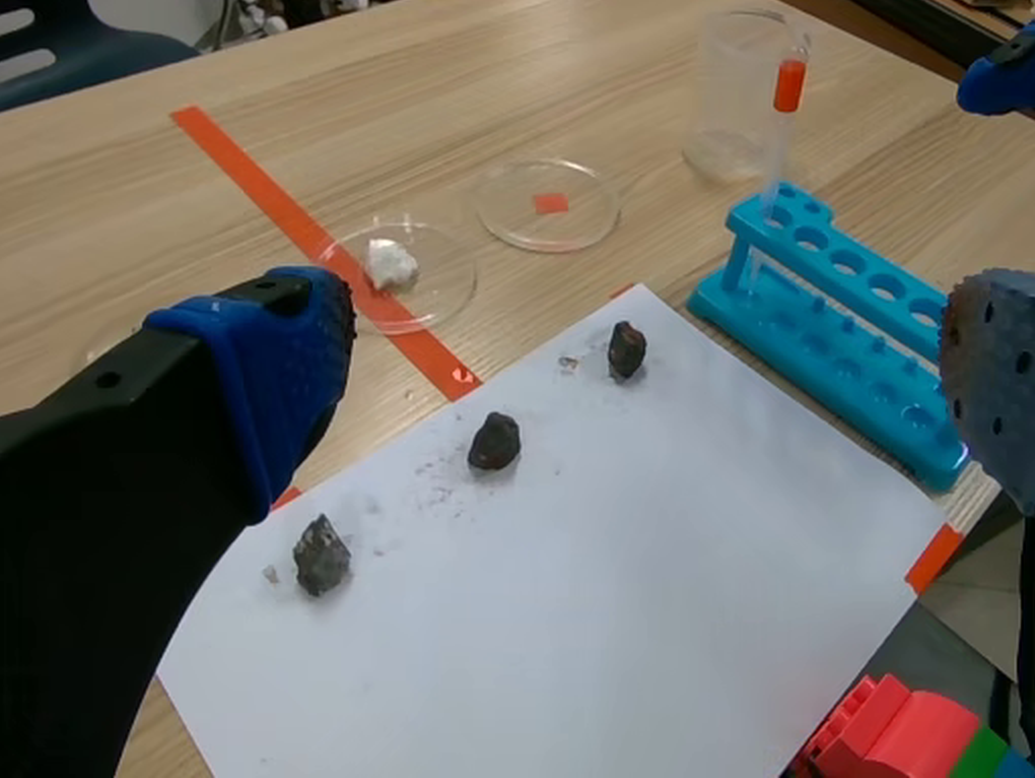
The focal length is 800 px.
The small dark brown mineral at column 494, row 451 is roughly 1 in across.
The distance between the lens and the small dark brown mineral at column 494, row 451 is 14 in.
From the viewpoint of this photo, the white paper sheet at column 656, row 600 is 13 in away.
